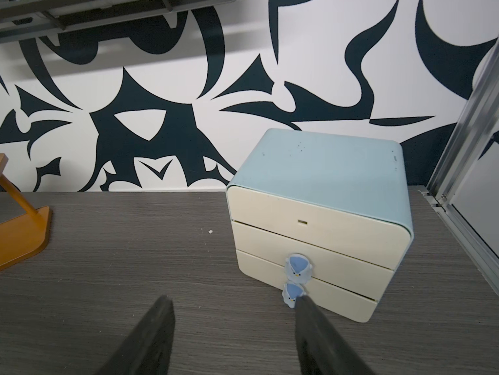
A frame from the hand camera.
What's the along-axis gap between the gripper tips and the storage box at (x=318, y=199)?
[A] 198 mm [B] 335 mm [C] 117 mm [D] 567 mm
C
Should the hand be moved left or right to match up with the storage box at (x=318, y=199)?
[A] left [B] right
B
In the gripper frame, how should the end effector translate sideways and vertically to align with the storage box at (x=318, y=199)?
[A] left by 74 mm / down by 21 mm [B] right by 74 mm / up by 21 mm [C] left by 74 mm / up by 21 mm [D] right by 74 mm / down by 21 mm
D
